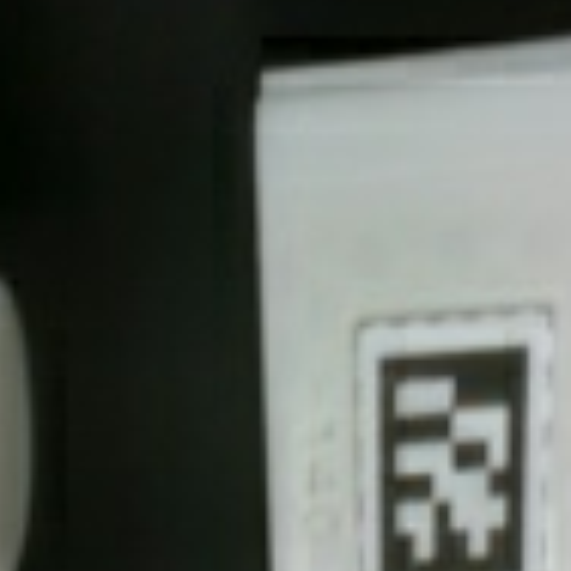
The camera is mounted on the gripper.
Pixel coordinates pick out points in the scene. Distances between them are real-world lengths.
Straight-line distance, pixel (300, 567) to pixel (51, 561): 41 mm.
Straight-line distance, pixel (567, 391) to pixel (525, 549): 14 mm.
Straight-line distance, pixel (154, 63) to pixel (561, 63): 55 mm.
